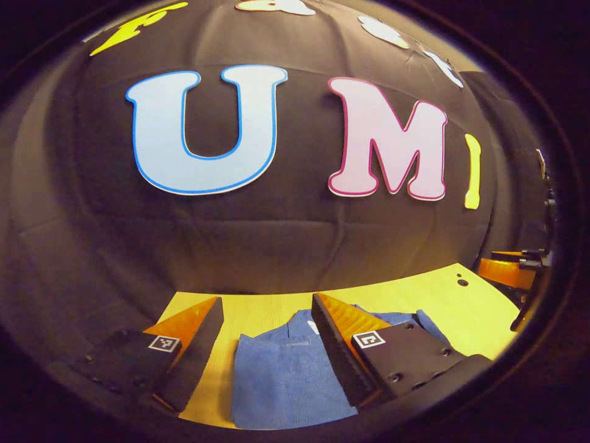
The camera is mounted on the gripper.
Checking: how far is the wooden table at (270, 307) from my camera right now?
approx. 484 millimeters

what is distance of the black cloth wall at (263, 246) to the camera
approx. 458 millimeters

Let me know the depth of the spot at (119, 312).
approx. 394 millimeters

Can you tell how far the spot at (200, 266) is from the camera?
approx. 461 millimeters

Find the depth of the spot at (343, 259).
approx. 526 millimeters

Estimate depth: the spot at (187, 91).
approx. 253 millimeters

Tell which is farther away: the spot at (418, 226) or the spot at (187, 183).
the spot at (418, 226)

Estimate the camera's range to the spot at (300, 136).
approx. 350 millimeters

